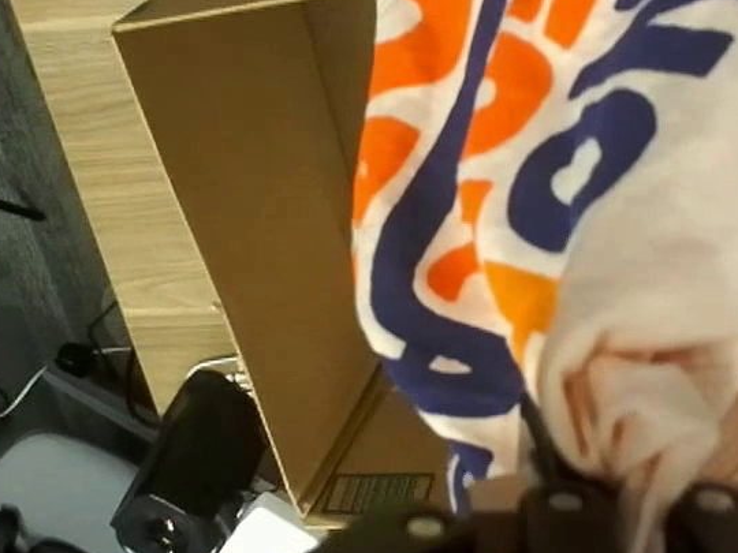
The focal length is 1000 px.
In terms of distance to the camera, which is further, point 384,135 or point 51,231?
point 51,231

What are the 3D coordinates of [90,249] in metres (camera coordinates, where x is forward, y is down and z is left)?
(1.927, -0.051, 0.527)

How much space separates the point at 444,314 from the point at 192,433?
794 mm

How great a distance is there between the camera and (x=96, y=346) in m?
2.061

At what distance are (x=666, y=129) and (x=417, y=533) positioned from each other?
7.0 cm

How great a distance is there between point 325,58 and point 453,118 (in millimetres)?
610

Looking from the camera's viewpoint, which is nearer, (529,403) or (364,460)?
(529,403)

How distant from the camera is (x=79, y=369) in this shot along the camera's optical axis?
81.37 inches

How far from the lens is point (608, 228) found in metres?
0.143

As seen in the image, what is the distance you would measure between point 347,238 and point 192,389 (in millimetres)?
286

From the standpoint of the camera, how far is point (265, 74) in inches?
27.00

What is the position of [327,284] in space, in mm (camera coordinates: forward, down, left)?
(743, 6, 31)

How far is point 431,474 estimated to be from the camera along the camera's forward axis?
26.78 inches

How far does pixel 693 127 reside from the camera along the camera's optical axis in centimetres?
14.5

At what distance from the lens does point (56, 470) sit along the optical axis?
145.6 centimetres

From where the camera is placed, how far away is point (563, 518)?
12.2 cm

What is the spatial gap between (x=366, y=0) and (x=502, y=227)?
61.4cm

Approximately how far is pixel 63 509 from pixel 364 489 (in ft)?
3.037

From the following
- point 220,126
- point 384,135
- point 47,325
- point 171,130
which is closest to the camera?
point 384,135

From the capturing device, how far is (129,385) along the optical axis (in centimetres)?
207.8

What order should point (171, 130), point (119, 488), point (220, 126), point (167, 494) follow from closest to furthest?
point (171, 130) < point (220, 126) < point (167, 494) < point (119, 488)

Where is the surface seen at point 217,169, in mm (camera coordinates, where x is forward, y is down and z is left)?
(610, -64, 91)

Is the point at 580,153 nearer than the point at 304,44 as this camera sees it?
Yes
